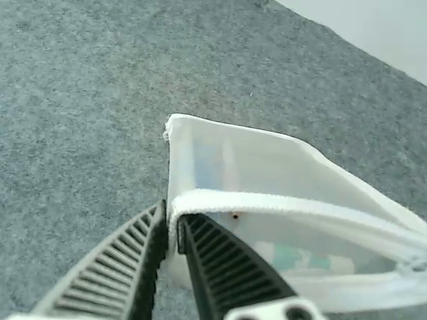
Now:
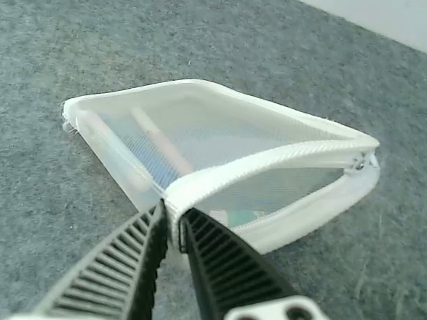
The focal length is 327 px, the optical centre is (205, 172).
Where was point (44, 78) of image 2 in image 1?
[116, 90]
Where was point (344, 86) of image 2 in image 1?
[399, 139]
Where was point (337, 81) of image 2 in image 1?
[393, 132]
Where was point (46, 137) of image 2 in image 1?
[110, 144]
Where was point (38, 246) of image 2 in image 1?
[89, 246]
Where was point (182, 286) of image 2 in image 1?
hidden
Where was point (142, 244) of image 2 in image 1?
on the gripper
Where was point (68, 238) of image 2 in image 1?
hidden
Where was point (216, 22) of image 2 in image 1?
[281, 60]
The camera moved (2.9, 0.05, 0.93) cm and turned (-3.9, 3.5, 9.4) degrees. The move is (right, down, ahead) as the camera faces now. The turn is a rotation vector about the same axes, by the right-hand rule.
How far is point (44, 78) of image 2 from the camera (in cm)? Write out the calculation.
Match in image 1: (116, 90)
Lens distortion: small
Corrected for the turn = (116, 90) rotated by (3.9, -3.5, -9.4) degrees = (78, 82)
Shift in x = 78 - 44 = 34 px
Pixels from centre = 78 - 205 = -127 px
Depth = (focal length · move right - pixels from centre · move ahead) / shift = (327 · 2.9 - (-127) · 0.93) / 34 = (948.3 - (-118.11)) / 34 = 1066.41 / 34 = 31.4 cm
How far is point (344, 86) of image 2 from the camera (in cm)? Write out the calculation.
Match in image 1: (399, 139)
Lens distortion: small
Corrected for the turn = (399, 139) rotated by (3.9, -3.5, -9.4) degrees = (366, 89)
Shift in x = 366 - 344 = 22 px
Pixels from centre = 366 - 205 = 161 px
Depth = (focal length · move right - pixels from centre · move ahead) / shift = (327 · 2.9 - 161 · 0.93) / 22 = (948.3 - 149.73) / 22 = 798.57 / 22 = 36.3 cm
